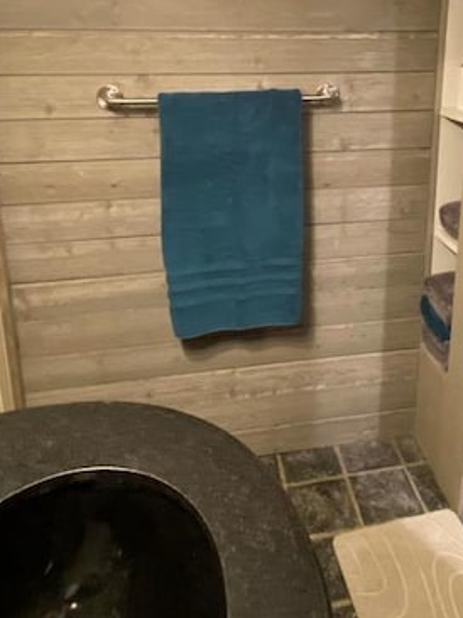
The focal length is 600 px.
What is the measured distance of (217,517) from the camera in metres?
0.86

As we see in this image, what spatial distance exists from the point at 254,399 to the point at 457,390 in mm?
662

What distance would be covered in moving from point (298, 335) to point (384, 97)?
813 millimetres

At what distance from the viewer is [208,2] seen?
58.7 inches

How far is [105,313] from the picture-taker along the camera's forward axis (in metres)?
1.93

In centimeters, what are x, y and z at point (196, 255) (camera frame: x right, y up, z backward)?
(-9, 17, -178)

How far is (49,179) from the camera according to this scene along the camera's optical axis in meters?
1.70

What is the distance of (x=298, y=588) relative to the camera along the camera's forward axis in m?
0.77

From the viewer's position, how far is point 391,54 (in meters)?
1.58

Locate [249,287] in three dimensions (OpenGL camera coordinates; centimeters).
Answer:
(6, 8, -184)

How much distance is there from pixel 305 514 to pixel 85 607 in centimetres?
115

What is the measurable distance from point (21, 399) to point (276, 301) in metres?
0.82

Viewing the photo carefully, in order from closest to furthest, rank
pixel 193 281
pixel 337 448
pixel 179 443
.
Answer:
pixel 179 443, pixel 193 281, pixel 337 448

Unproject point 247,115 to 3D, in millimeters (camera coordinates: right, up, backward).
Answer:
(46, 534, -1584)

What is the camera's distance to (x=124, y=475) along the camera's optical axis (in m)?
0.96

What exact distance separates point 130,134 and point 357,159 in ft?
2.16

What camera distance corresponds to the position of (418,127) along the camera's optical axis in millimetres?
1689

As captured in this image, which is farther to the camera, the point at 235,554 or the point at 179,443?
the point at 179,443

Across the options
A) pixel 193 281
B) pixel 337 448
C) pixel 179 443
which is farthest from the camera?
pixel 337 448

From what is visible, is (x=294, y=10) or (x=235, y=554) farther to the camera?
(x=294, y=10)

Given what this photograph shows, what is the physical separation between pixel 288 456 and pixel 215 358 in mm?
460

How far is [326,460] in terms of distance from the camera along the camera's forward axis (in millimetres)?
2184

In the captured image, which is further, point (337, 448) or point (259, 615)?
point (337, 448)
